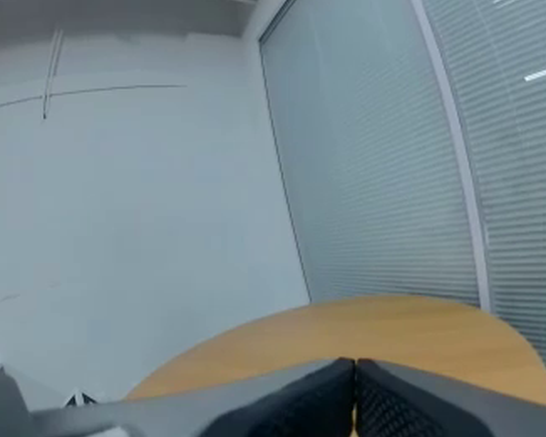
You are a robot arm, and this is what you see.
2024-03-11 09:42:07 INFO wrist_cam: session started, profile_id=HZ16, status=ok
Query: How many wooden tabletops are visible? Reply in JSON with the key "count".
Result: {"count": 1}
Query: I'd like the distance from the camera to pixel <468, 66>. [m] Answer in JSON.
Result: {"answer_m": 0.529}
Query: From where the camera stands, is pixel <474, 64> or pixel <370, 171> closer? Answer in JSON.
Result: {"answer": "pixel <474, 64>"}
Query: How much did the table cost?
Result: The photo doesn't show what the table cost, so I can't tell.
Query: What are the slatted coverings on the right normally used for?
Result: Blocking light and giving privacy
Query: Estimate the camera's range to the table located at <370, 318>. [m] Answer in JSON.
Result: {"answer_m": 0.678}
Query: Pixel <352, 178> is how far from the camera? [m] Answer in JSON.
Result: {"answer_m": 1.052}
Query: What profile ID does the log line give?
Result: HZ16
